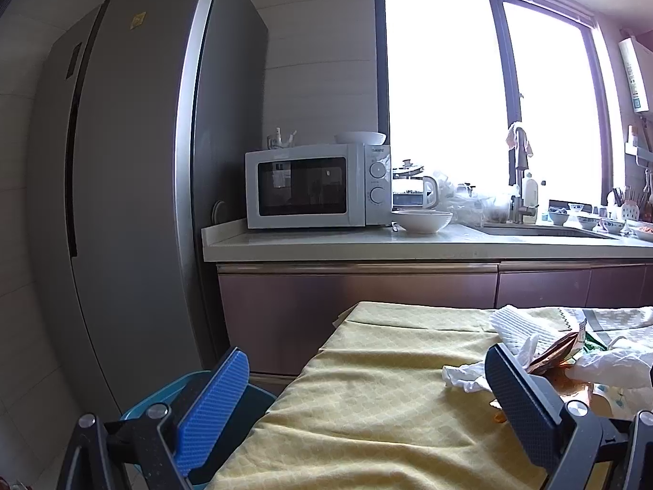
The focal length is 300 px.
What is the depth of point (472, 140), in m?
1.257
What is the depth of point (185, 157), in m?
0.572
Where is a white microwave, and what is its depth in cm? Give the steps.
Pixel: (321, 185)
Endpoints: (317, 144), (319, 227)
Span in pixels = √((319 − 317)² + (227 − 144)²) = 83 px
Real span ≈ 24.4 cm
Depth = focal length × real span / span in pixels = 300 × 24.4 / 83 = 88.2 cm
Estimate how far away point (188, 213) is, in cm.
61.1
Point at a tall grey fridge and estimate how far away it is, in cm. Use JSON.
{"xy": [146, 119], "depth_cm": 49.9}
